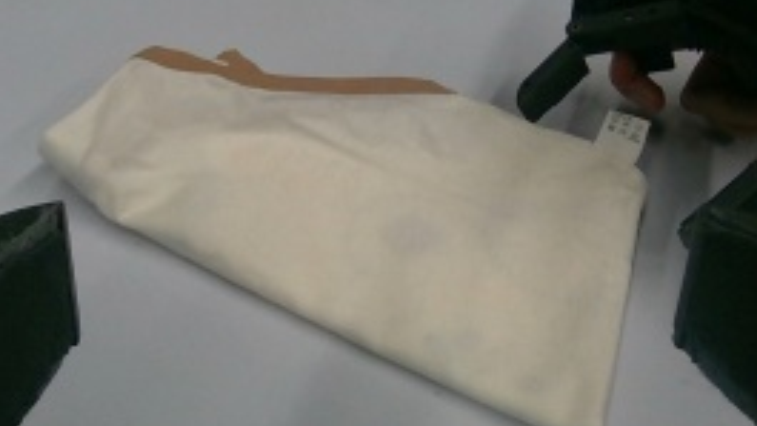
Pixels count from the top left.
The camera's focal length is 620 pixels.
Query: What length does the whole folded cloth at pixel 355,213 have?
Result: 9.0 inches
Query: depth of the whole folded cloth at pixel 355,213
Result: 10.3 inches
